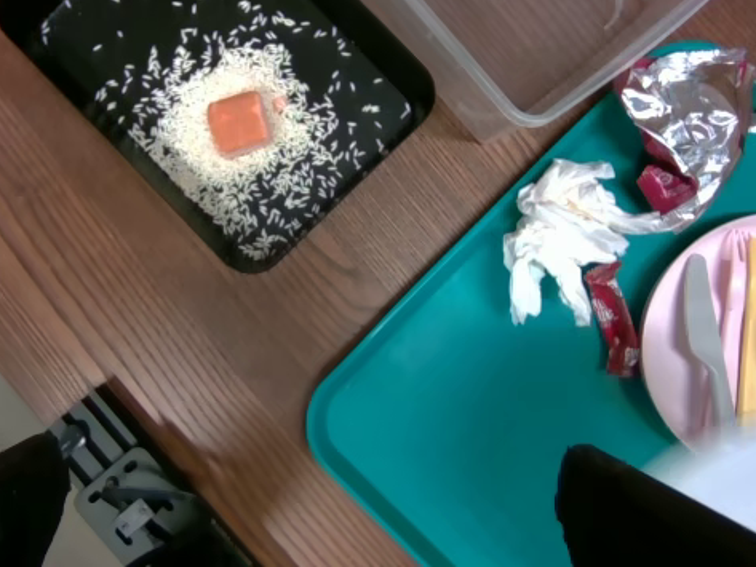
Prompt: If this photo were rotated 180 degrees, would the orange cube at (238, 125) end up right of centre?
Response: yes

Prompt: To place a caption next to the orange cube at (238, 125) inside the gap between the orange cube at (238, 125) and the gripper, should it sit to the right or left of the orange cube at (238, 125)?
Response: right

